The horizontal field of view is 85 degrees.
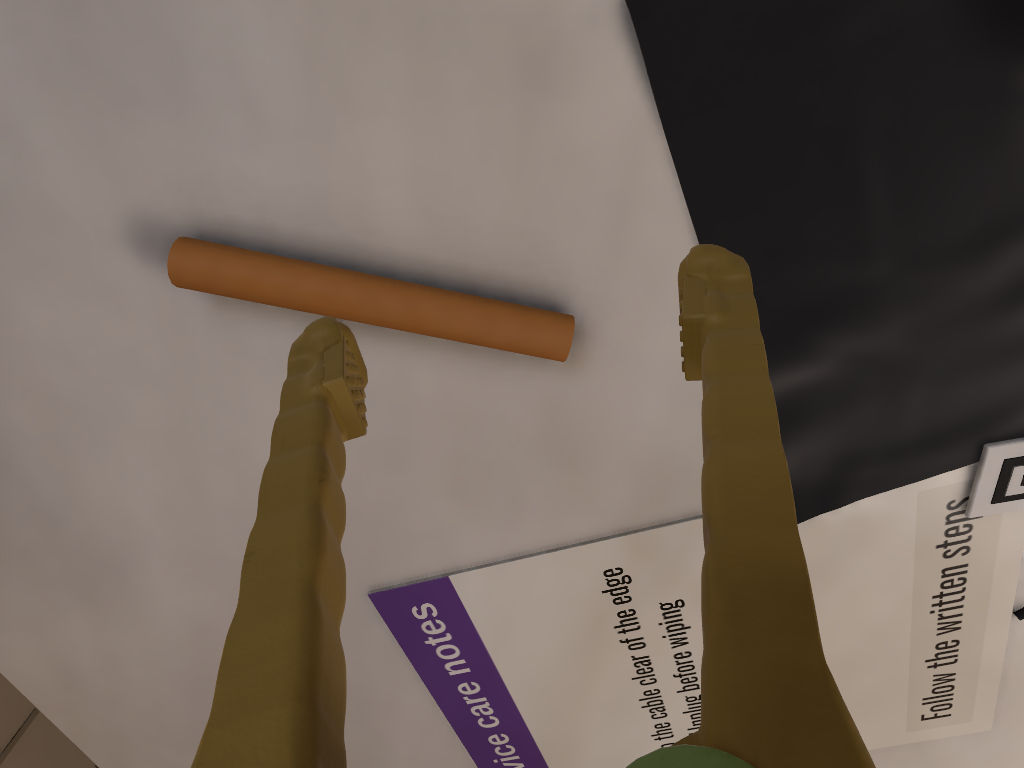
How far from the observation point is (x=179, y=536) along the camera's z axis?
1.401ft

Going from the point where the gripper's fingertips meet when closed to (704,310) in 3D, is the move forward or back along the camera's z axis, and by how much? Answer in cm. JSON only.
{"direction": "back", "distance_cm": 4.2}

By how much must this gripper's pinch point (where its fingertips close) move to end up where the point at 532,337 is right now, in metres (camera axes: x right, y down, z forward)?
(0.011, -0.006, 0.144)

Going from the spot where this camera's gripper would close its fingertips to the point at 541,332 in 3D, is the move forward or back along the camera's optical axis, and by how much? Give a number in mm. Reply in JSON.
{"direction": "forward", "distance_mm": 144}

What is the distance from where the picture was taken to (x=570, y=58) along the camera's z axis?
27.4cm

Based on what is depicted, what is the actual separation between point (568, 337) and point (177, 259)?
0.698 ft

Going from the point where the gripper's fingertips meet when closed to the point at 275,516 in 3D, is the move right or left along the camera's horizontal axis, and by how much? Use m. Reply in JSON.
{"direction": "left", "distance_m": 0.042}

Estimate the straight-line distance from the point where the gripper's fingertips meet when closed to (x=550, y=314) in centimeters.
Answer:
15.2

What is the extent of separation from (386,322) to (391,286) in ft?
0.066

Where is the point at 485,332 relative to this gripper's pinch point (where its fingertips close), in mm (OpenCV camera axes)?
(-16, -9, 143)

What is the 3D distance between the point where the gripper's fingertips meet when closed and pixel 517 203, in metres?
0.156

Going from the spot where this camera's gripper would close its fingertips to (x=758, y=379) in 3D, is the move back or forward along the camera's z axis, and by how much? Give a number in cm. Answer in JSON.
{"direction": "back", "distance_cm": 6.8}

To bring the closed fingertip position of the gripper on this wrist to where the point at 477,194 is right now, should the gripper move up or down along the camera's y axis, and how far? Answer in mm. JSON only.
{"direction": "up", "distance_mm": 83}

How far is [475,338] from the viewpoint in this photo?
1.043ft

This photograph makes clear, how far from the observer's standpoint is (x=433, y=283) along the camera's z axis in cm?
33.0

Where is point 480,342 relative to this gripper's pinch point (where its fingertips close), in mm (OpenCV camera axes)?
(-19, -4, 148)

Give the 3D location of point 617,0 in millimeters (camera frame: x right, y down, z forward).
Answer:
(49, -179, 263)

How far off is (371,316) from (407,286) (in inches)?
1.02

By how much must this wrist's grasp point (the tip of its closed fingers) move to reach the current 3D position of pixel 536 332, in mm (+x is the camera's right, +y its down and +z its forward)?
(13, -9, 144)

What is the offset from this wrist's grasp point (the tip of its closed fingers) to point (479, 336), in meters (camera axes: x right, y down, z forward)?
(-0.019, -0.007, 0.144)
